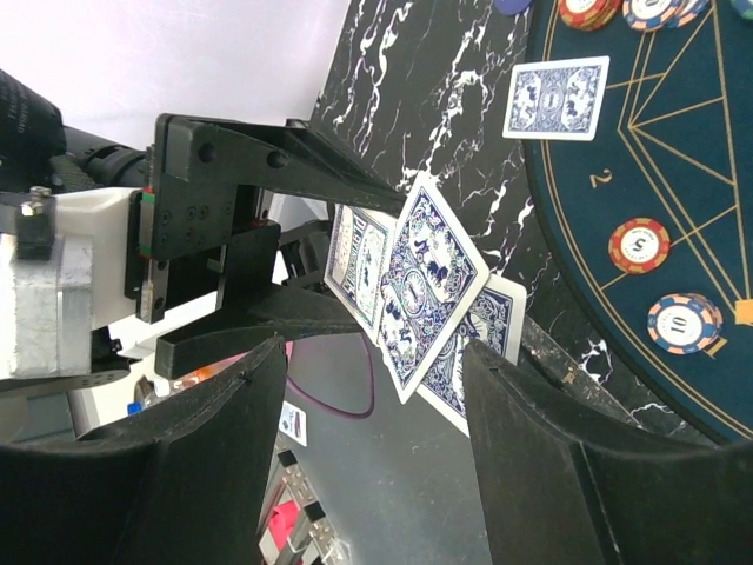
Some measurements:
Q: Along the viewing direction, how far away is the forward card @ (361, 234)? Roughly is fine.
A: 25 cm
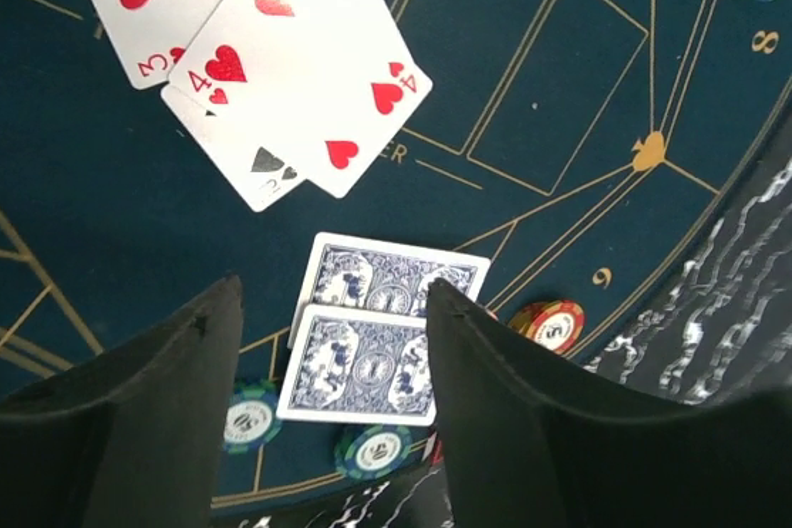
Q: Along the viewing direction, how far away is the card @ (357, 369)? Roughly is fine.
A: 28 cm
